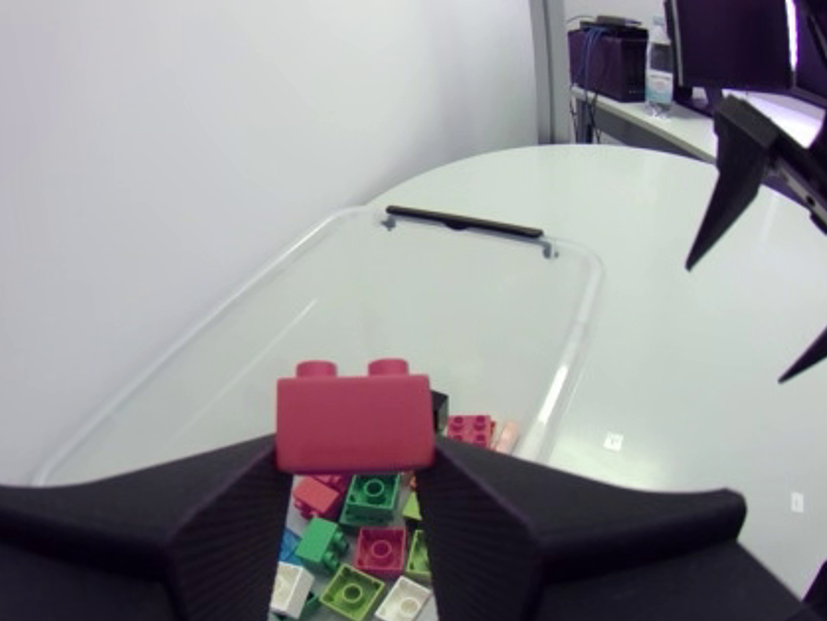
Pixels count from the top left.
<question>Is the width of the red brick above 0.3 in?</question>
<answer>yes</answer>
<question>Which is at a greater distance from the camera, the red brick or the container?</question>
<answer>the container</answer>
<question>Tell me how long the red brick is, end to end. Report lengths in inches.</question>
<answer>approximately 1.2 in</answer>
